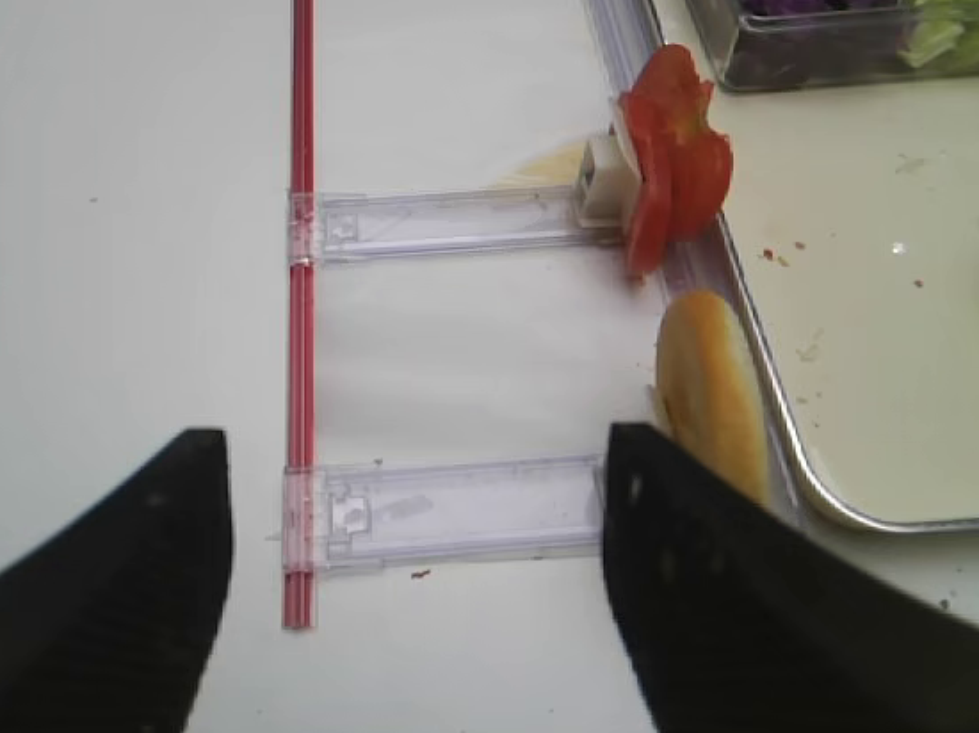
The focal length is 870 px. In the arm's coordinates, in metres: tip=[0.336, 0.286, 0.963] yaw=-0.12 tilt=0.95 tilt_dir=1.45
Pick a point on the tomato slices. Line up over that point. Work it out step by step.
Tomato slices: at (675, 164)
Spot straight below the gripper: (409, 707)
Error right in the image ≈ 0.111 m
Error up in the image ≈ 0.197 m
Image right, in the arm's axes = (cos(yaw), sin(yaw)) = (cos(-0.12), sin(-0.12)) = (0.993, -0.120)
Image up, in the arm's axes = (-sin(yaw), cos(yaw)) = (0.120, 0.993)
Move = error right * image right + error up * image up = 0.111 * (0.993, -0.120) + 0.197 * (0.120, 0.993) = (0.134, 0.182) m
Goal = tip + move = (0.336, 0.286) + (0.134, 0.182) = (0.470, 0.468) m
Length of the move = sqrt(0.134^2 + 0.182^2) = 0.226 m
Lined up already (within 0.02 m)? 0.226 >= 0.02, so no
